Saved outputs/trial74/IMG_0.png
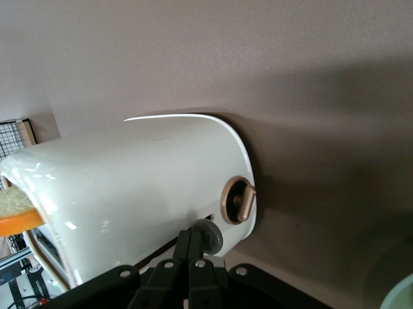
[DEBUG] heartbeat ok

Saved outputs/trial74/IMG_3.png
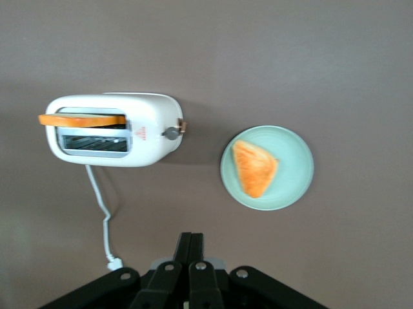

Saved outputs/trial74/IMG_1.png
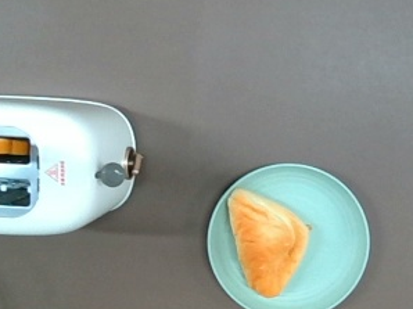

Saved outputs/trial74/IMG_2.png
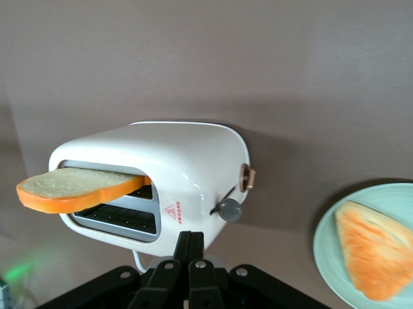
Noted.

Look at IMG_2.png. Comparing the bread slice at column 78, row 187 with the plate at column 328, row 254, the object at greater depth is the plate.
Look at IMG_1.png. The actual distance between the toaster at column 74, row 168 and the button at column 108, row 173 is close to 0.03m.
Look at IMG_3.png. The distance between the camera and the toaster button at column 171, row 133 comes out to 0.44m.
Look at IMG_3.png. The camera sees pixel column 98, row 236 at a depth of 0.69m.
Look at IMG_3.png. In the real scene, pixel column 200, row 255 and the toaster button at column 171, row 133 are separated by 0.34m, point to point.
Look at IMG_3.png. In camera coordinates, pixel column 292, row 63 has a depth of 0.52m.
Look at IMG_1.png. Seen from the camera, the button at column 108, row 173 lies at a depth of 0.55m.
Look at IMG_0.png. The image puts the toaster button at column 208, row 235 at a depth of 0.15m.
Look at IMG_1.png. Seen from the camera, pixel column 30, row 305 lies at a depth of 0.72m.
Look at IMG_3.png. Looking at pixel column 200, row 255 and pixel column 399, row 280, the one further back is pixel column 399, row 280.
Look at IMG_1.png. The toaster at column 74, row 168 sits 0.53m from the camera.
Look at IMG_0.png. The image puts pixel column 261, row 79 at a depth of 0.20m.
